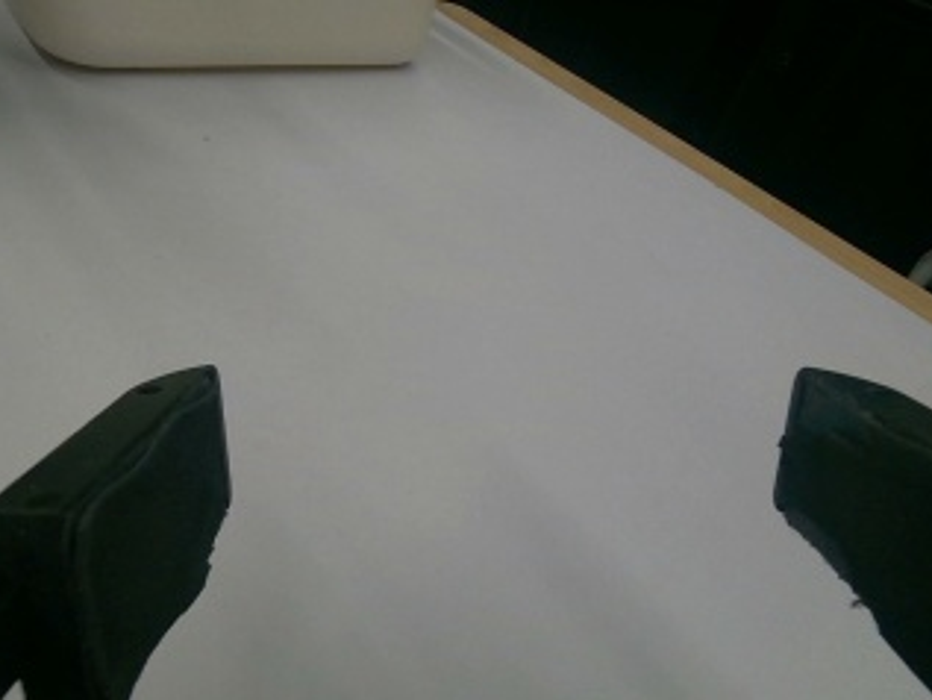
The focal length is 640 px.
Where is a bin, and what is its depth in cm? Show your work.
Pixel: (221, 30)
Endpoints: (27, 35), (424, 35)
Size in the image = 424 − 27 = 397 px
Actual size ≈ 22.6 cm
Depth = focal length × actual size / size in the image = 640 × 22.6 / 397 = 36.4 cm
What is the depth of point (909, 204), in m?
1.383
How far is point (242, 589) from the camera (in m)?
0.159
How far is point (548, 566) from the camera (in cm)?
18.5
